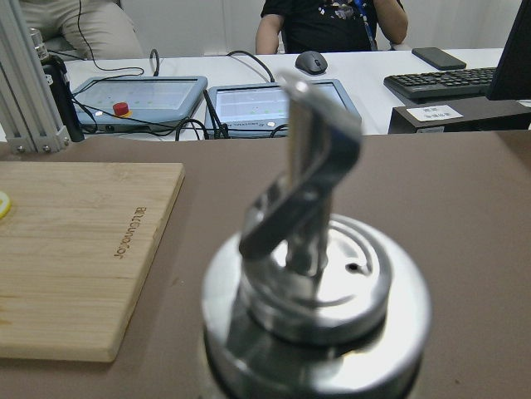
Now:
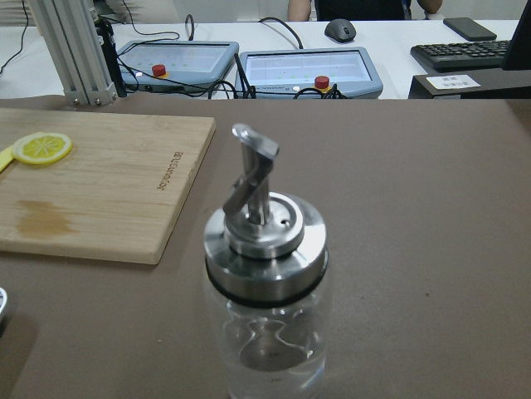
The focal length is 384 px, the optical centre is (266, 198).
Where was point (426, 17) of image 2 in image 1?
[392, 47]
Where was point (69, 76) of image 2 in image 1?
[11, 120]
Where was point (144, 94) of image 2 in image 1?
[103, 136]
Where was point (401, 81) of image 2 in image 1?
[379, 113]
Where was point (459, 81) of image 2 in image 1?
[440, 112]
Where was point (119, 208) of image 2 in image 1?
[66, 286]
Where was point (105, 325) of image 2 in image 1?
out of view
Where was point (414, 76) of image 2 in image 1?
[394, 108]
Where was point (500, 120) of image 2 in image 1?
[495, 154]
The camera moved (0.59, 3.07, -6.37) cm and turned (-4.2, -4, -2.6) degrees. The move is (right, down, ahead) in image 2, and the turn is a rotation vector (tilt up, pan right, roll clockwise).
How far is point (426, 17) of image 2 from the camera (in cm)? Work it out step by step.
Match in image 1: (392, 47)
Lens distortion: small
Without the rotation = (392, 47) rotated by (4.2, 4, 2.6) degrees = (435, 16)
Parallax in x = 435 − 426 = 9 px, too small to triangulate
Estimated depth ≈ 157.3 cm
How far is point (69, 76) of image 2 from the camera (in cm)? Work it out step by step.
Match in image 1: (11, 120)
Lens distortion: small
Without the rotation = (11, 120) rotated by (4.2, 4, 2.6) degrees = (48, 83)
Parallax in x = 48 − 69 = -21 px
Pixels from centre = 48 − 266 = -218 px
Depth = (focal length × move right − pixels from centre × move ahead) / parallax = (384 × 0.59 − (-218) × (-6.37)) / (-21) = (226.56 − 1388.66) / (-21) = -1162.1 / (-21) = 55.3 cm
